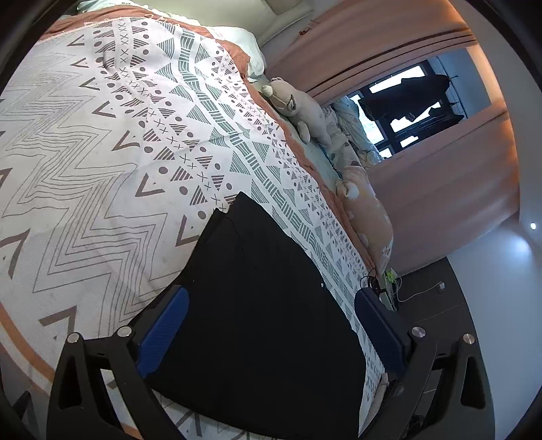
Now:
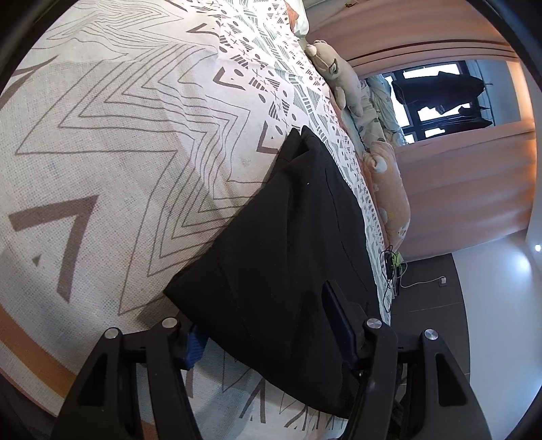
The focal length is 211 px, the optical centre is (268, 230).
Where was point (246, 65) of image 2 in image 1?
[171, 156]
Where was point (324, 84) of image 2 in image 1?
[278, 127]
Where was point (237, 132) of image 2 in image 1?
[156, 238]
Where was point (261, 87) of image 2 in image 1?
[185, 176]
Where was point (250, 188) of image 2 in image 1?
[170, 278]
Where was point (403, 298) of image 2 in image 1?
[403, 312]
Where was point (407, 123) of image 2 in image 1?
[381, 137]
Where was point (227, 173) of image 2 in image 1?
[148, 275]
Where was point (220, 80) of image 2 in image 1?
[142, 190]
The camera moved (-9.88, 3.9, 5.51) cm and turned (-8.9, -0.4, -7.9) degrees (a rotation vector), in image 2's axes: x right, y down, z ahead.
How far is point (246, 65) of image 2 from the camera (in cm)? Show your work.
In image 1: (171, 156)
Lens distortion: too large to triangulate
Depth ≈ 21.2 cm
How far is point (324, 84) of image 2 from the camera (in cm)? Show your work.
In image 1: (278, 127)
Lens distortion: too large to triangulate
Depth ≈ 58.8 cm
